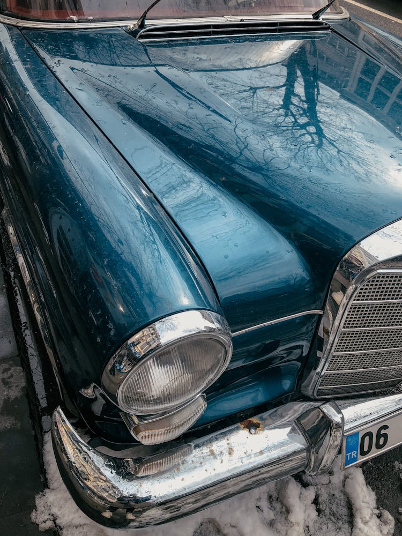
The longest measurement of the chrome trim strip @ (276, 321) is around 17.0 centimetres.
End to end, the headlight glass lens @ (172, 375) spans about 19.0 centimetres.
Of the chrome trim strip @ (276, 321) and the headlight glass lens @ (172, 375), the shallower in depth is the headlight glass lens.
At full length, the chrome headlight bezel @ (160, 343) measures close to 21.0 centimetres.
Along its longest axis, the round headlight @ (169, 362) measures 21.0 centimetres.
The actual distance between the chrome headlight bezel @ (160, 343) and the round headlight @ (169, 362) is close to 5.6 centimetres.
